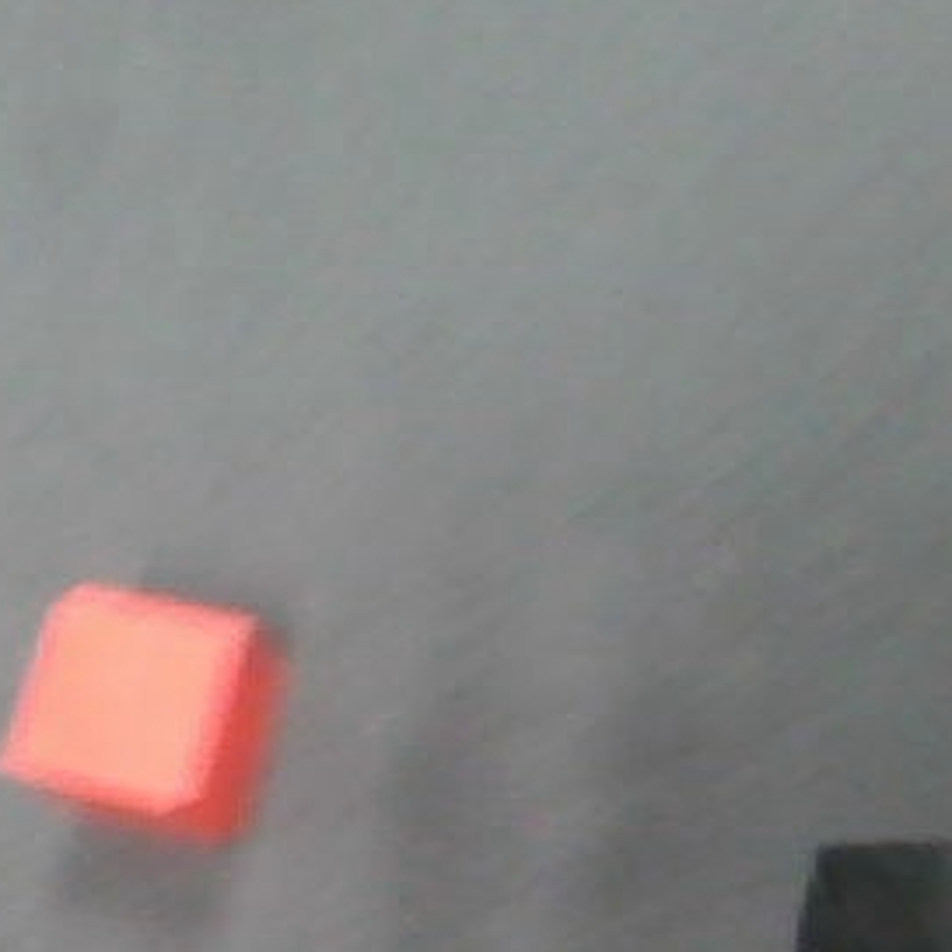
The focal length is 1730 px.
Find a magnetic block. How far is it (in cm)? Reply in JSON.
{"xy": [152, 694], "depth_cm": 30.6}
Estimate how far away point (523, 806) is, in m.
0.32
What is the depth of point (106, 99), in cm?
40.1
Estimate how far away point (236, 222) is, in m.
0.38
